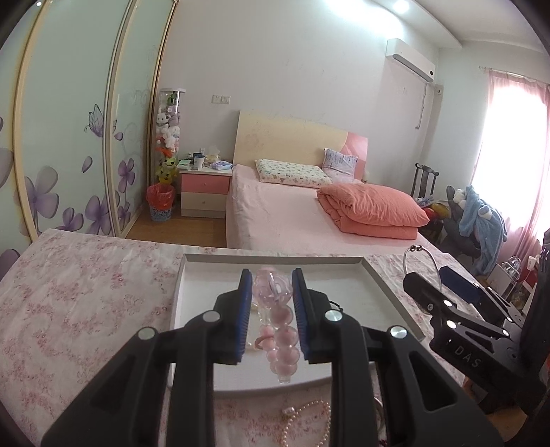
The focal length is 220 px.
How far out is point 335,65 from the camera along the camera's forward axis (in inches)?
72.37

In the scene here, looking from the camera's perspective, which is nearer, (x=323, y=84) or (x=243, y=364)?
(x=243, y=364)

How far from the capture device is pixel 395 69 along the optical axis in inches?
75.70

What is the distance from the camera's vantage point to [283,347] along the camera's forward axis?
0.10 metres

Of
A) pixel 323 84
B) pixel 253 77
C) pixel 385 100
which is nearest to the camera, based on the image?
pixel 253 77

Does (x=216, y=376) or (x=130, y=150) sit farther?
(x=130, y=150)

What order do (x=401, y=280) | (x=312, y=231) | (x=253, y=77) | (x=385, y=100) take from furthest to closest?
(x=385, y=100) → (x=253, y=77) → (x=312, y=231) → (x=401, y=280)

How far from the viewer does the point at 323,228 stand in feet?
4.13

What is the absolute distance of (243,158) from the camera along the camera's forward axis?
2063mm

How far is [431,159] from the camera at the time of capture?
7.918 ft

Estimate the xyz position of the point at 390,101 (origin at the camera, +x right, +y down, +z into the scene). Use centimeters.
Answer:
(147.0, -154.8, 213.2)

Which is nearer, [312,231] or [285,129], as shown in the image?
[312,231]

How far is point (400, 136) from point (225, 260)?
2995 millimetres

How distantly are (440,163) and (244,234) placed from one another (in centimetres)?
284.5

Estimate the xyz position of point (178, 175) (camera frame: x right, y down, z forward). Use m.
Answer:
(-0.904, -0.450, 1.844)

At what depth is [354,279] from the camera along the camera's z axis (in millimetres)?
381

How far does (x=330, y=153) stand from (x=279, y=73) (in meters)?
0.99

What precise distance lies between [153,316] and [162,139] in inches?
75.50

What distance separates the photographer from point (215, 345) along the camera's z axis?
6.4cm

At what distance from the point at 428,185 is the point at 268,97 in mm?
2301

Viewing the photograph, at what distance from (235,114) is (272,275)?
214.3 cm

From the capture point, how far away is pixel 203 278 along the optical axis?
314 mm

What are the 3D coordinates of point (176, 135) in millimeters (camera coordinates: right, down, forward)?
(-907, -817, 1734)
